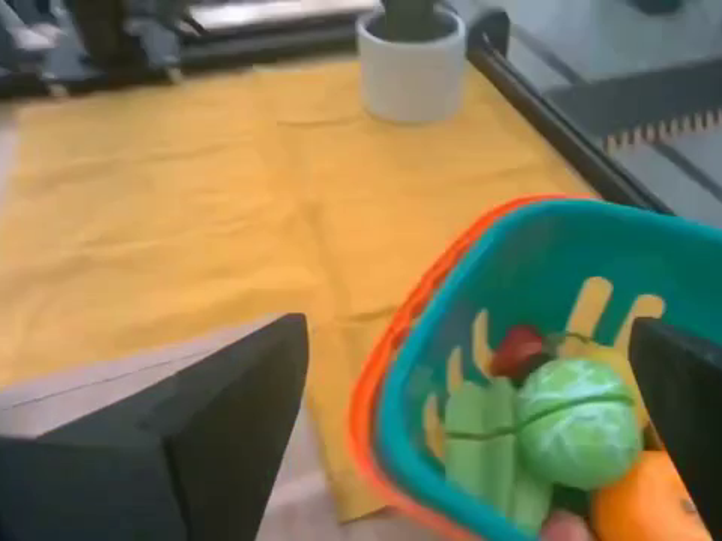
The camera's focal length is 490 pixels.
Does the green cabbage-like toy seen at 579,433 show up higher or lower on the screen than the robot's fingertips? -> Lower.
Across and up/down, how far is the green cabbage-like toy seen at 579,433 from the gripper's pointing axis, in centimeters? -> Right 5.1 centimeters; down 7.0 centimeters.
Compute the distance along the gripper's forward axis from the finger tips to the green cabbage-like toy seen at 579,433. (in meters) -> 0.058 meters.
